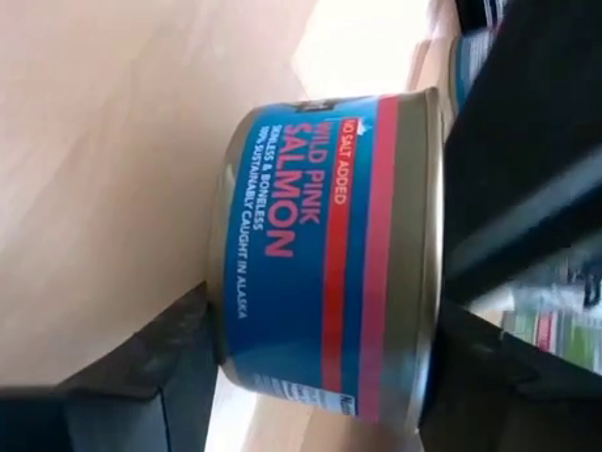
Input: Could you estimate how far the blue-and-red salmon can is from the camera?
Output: Approximately 3.0 inches.
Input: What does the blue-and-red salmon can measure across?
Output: Approximately 1.7 inches.
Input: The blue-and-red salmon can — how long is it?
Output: Approximately 2.5 inches.
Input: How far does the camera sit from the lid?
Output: Approximately 2.8 inches.
